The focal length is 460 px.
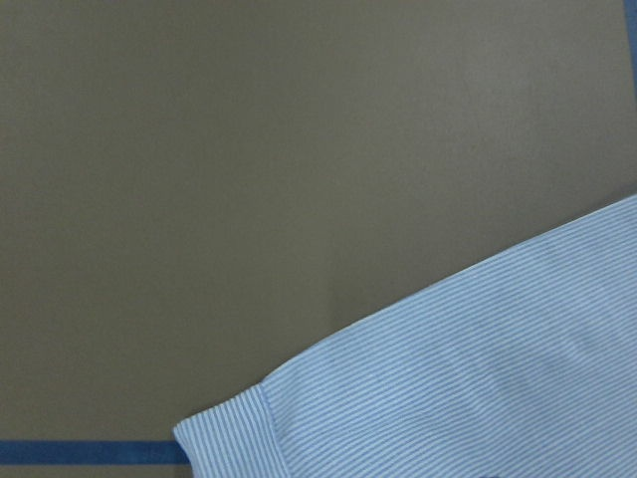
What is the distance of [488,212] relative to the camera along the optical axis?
0.836 ft

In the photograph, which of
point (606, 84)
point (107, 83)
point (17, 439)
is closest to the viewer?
point (17, 439)

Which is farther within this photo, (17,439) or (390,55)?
(390,55)

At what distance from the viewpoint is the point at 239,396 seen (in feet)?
0.685

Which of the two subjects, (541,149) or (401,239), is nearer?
(401,239)

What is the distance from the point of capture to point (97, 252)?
0.215 m

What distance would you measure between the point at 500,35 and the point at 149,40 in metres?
0.200

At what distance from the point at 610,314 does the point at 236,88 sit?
0.779ft

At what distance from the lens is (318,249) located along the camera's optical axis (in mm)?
234

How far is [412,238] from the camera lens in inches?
9.62

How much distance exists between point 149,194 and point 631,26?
1.032ft

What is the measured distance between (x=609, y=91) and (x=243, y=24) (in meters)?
0.224

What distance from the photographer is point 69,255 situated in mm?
212

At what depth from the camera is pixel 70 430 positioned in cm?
20.0

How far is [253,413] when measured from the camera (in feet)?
0.681

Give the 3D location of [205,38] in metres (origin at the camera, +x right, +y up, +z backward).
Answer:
(-0.060, 0.107, -0.243)

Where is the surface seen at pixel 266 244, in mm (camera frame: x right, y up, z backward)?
(-26, -1, -230)

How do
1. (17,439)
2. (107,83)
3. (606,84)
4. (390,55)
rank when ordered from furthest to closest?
(606,84) → (390,55) → (107,83) → (17,439)

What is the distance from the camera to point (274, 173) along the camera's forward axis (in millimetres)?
237

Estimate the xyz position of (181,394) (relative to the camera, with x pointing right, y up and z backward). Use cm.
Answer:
(-6.2, -7.0, -21.1)

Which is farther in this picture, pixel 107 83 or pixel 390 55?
pixel 390 55

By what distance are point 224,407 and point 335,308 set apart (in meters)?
0.069
